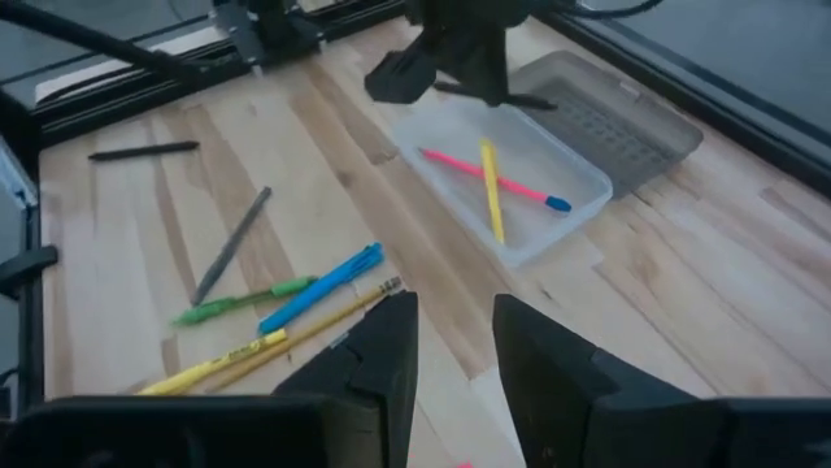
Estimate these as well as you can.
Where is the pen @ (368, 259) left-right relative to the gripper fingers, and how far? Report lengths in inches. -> left: 2.2 in
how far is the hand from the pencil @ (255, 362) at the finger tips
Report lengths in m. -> 0.307 m
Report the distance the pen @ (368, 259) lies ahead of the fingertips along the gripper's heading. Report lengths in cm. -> 27.8 cm
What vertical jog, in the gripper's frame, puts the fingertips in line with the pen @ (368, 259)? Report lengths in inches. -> down: 4.3 in
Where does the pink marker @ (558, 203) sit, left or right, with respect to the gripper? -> right
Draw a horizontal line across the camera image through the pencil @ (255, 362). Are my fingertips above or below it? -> above
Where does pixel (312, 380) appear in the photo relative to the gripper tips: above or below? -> below
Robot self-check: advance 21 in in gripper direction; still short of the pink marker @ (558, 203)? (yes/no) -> no
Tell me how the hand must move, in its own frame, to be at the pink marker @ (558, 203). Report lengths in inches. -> right: 5.2 in, down: 2.4 in, forward: 12.3 in
